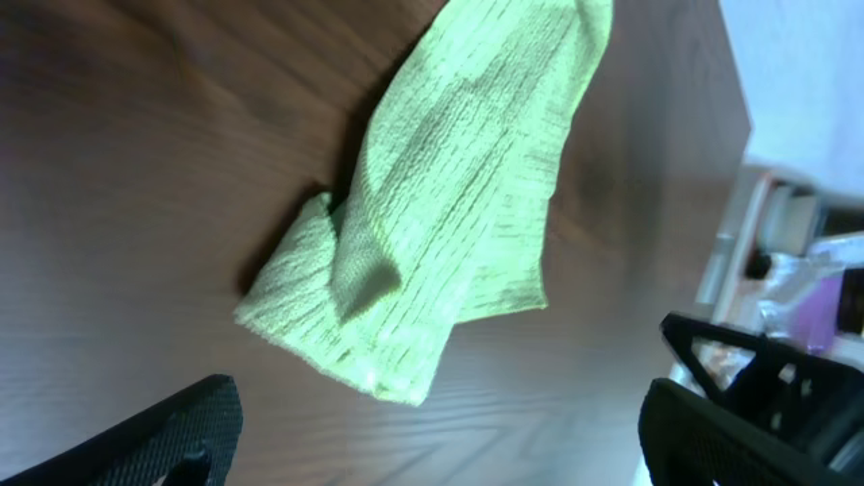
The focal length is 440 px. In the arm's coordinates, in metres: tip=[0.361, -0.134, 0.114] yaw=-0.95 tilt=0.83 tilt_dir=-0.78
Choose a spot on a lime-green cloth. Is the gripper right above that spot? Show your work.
Lime-green cloth: at (421, 263)
Spot straight below the gripper: (205, 256)
Error right in the picture ≈ 0.096 m
Error up in the picture ≈ -0.023 m
Picture right, in the arm's axes = (cos(yaw), sin(yaw)) = (cos(-0.95), sin(-0.95)) = (0.582, -0.813)
Picture up, in the arm's axes = (-sin(yaw), cos(yaw)) = (0.813, 0.582)
Move = error right * picture right + error up * picture up = 0.096 * (0.582, -0.813) + (-0.023) * (0.813, 0.582) = (0.037, -0.091) m
Target = tip + move = (0.361, -0.134) + (0.037, -0.091) = (0.398, -0.225) m
Length of the move = sqrt(0.037^2 + (-0.091)^2) = 0.098 m
Lined up (within 0.02 m)? 0.098 >= 0.02, so no
